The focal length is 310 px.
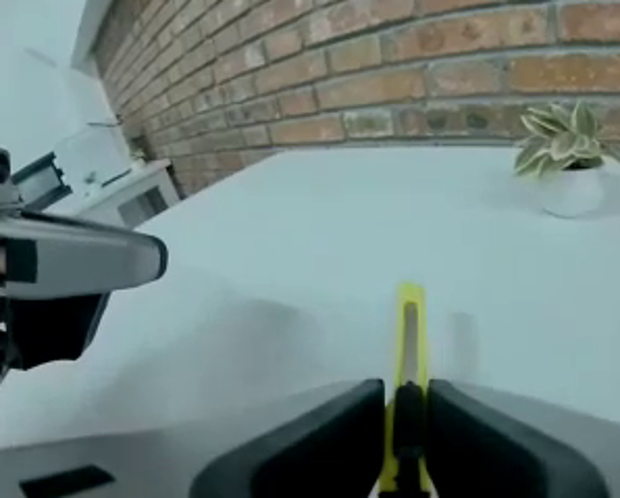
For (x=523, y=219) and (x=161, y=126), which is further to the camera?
(x=161, y=126)

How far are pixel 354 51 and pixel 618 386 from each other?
53.0 centimetres

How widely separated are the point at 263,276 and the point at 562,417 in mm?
232

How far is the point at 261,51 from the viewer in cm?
60.3

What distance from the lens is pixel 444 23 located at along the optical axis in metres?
0.326

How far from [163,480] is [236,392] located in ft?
0.224

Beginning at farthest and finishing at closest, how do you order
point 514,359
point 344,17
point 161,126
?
point 161,126 → point 344,17 → point 514,359

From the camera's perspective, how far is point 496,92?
1.061 ft

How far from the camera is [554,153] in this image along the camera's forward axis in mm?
154

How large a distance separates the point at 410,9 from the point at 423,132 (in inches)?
7.11

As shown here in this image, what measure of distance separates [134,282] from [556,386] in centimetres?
20.8

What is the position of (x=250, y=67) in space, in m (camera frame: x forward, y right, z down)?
(0.653, -0.148, -0.389)

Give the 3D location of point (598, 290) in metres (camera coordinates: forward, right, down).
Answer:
(0.126, 0.157, 0.027)

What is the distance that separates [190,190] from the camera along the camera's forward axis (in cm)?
130.0

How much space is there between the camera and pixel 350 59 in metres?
0.462

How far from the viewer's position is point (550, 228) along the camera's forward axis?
0.186 meters

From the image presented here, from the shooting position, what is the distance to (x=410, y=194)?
1.027 ft

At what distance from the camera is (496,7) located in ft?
0.874

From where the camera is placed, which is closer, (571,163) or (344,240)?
(571,163)

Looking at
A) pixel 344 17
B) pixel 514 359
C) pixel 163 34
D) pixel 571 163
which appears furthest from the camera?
pixel 163 34

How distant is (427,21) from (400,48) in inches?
2.29

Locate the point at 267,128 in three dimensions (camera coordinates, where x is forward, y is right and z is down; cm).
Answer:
(71.7, -10.7, -27.4)

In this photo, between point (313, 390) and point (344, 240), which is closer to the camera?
point (313, 390)
